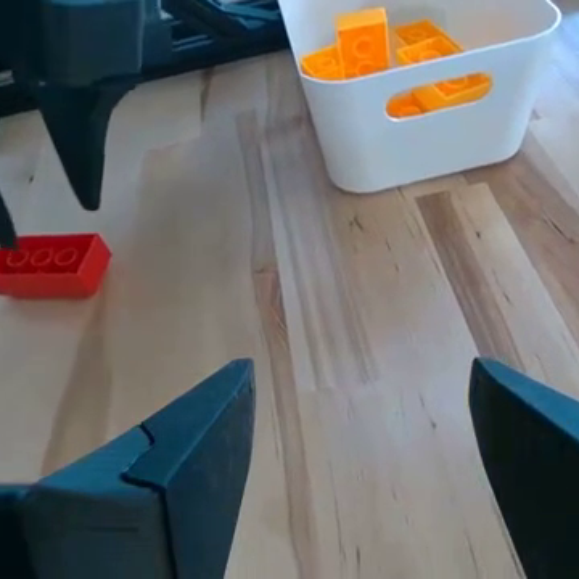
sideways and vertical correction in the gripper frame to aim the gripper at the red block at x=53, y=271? Left 16.5 cm, down 3.9 cm.
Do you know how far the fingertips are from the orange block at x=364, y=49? Roughly 28.2 cm.
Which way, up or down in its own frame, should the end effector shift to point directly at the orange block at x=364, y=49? Up.
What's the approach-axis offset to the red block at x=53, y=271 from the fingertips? Roughly 19.1 cm.
